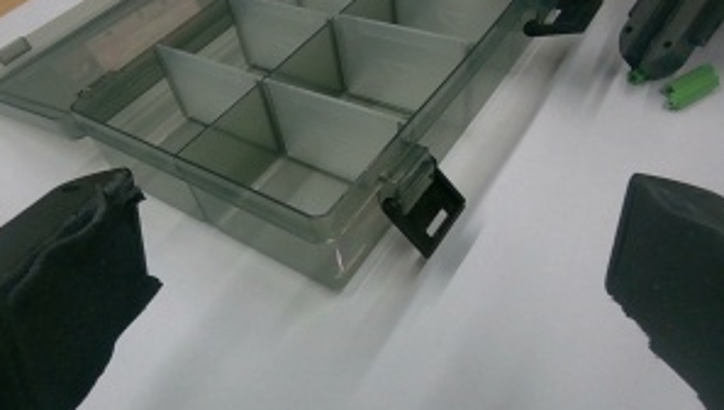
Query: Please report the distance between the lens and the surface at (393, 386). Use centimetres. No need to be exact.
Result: 16 centimetres
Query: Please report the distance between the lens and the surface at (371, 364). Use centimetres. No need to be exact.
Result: 17 centimetres
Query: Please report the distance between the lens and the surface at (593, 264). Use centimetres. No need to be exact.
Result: 18 centimetres
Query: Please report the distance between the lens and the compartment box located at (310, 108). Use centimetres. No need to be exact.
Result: 20 centimetres
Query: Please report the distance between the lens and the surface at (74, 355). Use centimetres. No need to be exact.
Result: 7 centimetres
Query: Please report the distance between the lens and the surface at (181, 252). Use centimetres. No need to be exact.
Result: 21 centimetres
